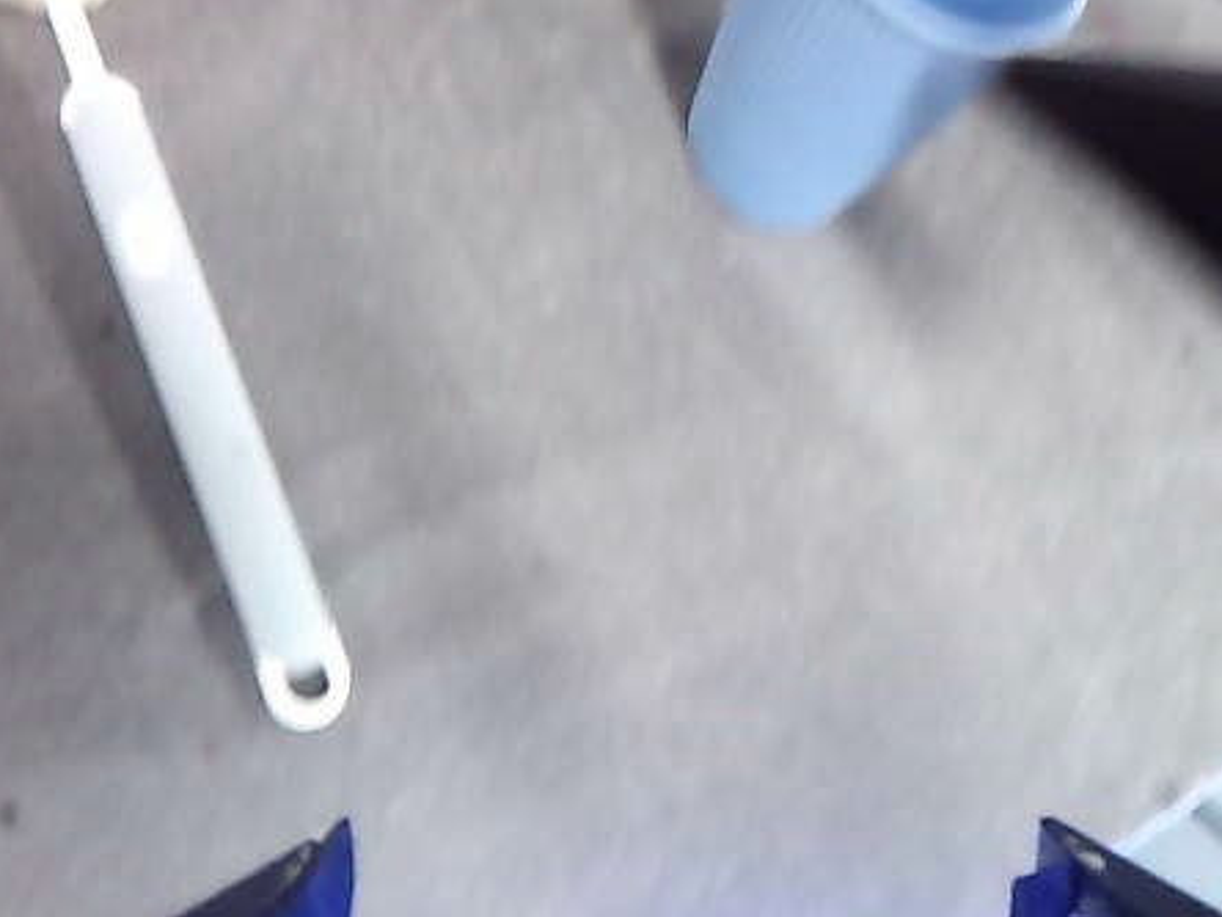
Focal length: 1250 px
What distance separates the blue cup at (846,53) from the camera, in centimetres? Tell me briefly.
Relative to the camera, the blue cup at (846,53) sits at a depth of 31.5 centimetres.
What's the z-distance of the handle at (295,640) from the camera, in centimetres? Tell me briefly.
From the viewpoint of this photo, the handle at (295,640) is 30.0 centimetres away.
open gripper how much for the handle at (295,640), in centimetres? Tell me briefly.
From the image, the width of the handle at (295,640) is estimated at 1.9 centimetres.
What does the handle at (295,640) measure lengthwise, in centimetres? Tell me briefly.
Based on the photo, the length of the handle at (295,640) is estimated at 17.7 centimetres.
